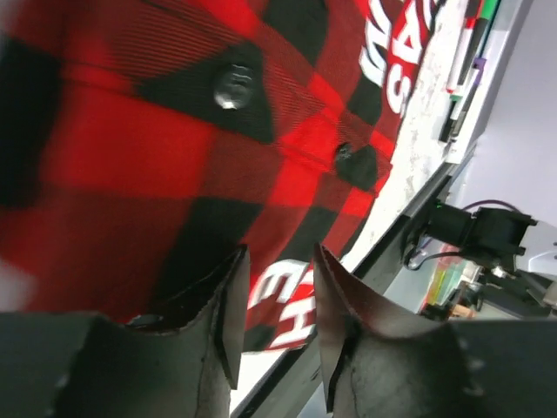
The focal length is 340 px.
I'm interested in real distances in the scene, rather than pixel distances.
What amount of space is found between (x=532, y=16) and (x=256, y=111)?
0.73 m

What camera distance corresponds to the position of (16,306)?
0.08 meters

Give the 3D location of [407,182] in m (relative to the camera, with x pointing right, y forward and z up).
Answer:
(0.159, 0.434, 0.036)

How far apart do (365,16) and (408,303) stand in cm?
79.1

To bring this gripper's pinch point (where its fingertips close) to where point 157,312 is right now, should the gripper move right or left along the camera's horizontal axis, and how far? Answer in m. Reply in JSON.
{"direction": "left", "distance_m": 0.027}

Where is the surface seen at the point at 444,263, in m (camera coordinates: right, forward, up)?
(0.487, 1.025, -0.161)

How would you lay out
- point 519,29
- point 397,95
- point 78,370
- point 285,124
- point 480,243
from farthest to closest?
1. point 519,29
2. point 480,243
3. point 397,95
4. point 285,124
5. point 78,370

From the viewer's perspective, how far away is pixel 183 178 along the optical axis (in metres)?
0.10

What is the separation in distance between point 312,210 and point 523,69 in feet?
2.32

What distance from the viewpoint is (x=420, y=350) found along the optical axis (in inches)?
1.54

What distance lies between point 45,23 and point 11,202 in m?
0.04

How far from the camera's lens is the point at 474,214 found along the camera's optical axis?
53.7cm

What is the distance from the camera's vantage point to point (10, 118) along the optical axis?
0.07 m

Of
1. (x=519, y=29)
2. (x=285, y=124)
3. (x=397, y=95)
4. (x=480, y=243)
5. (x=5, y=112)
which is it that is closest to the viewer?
(x=5, y=112)

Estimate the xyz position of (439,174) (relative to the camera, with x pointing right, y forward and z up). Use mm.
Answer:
(258, 561, 59)

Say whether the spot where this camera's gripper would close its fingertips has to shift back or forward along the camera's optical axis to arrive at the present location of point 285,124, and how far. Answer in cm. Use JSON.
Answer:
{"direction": "back", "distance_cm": 2.8}

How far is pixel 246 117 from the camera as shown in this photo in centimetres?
10.5

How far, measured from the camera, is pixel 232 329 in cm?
9.8

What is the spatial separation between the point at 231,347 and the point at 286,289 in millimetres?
104

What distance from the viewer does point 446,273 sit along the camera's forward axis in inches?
40.96

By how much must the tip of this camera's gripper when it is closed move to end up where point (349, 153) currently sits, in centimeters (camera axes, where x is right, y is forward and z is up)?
(3.5, 2.4, 4.7)

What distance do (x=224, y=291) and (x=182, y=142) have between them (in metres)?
0.04

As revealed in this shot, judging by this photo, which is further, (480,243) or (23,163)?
(480,243)

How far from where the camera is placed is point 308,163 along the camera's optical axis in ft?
0.47

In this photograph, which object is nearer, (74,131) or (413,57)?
(74,131)

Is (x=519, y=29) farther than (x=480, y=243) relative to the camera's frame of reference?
Yes

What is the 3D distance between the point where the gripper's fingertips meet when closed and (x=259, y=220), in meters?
0.02
